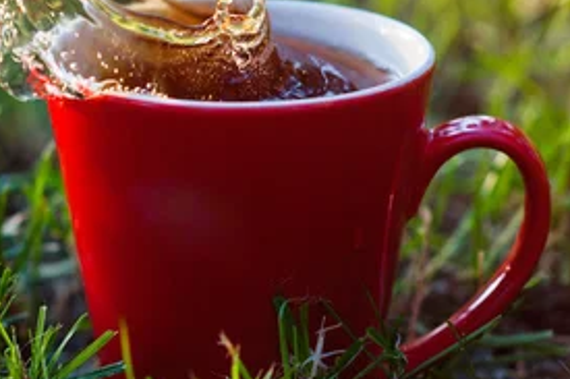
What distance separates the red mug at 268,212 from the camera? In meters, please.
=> 0.456 m from the camera.
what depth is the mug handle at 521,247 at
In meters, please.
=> Maybe 0.489 m.
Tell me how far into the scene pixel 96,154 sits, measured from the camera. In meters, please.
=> Looks like 0.462 m.
